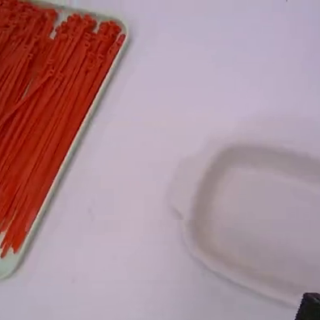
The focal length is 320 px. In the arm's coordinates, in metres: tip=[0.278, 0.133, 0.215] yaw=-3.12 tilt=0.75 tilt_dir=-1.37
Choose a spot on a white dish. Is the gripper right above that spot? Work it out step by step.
White dish: pixel (289, 222)
Where the gripper would land: (189, 297)
Offset right in the picture ≈ 0.109 m
Offset up in the picture ≈ 0.074 m
Picture right, in the arm's axes = (cos(yaw), sin(yaw)) = (cos(-3.12), sin(-3.12)) = (-1.000, -0.022)
Picture up, in the arm's axes = (-sin(yaw), cos(yaw)) = (0.022, -1.000)
Move = offset right × picture right + offset up × picture up = 0.109 × (-1.000, -0.022) + 0.074 × (0.022, -1.000) = (-0.107, -0.076) m
New position = tip + move = (0.278, 0.133) + (-0.107, -0.076) = (0.171, 0.057) m
Distance to move = √((-0.107)² + (-0.076)²) = 0.131 m
Lined up (within 0.02 m)? 0.131 ≥ 0.02, so no
